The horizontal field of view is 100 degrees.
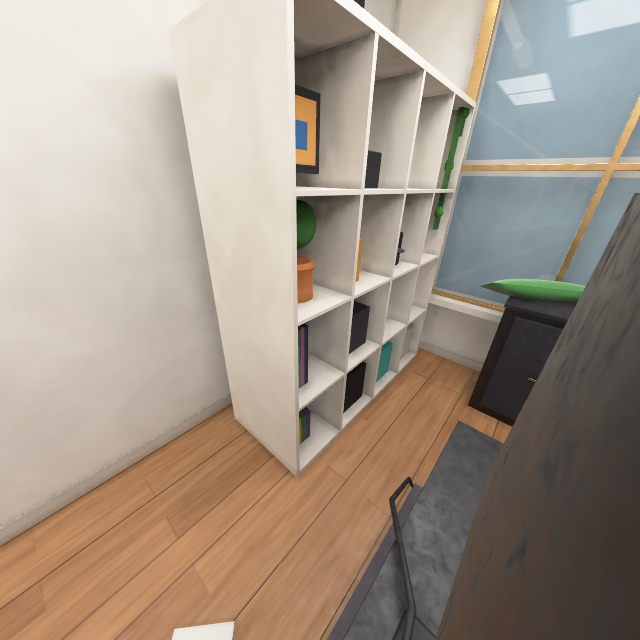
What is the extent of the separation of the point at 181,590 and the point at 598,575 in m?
1.590

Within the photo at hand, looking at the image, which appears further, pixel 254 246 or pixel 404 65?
pixel 404 65

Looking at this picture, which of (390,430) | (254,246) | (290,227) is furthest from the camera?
(390,430)

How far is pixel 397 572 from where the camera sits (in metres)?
0.589

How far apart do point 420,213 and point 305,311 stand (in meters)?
1.152

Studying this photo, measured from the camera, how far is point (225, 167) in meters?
1.007

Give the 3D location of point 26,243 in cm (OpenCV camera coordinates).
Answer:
(-107.8, -28.1, 97.2)

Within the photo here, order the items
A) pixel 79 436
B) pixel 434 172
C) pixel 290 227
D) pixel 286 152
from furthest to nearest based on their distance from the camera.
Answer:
pixel 434 172 → pixel 79 436 → pixel 290 227 → pixel 286 152

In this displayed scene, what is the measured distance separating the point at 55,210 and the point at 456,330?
8.980 ft

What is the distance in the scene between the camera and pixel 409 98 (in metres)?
1.227

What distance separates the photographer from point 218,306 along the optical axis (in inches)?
57.11

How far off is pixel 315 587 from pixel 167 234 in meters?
1.722

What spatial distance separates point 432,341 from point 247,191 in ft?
7.494

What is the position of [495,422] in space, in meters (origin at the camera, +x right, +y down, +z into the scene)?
(1.266, 0.739, 1.909)

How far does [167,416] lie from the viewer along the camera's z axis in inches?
64.60

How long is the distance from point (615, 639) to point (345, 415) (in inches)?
76.00

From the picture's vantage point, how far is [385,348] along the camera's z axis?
2.128 metres

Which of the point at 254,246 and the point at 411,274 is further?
the point at 411,274

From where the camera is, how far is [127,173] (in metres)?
1.122

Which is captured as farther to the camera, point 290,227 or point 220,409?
point 220,409

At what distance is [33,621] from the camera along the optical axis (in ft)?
3.289

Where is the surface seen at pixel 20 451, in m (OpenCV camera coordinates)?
(-1.308, 0.574, 1.156)

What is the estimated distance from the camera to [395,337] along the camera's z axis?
220.5cm
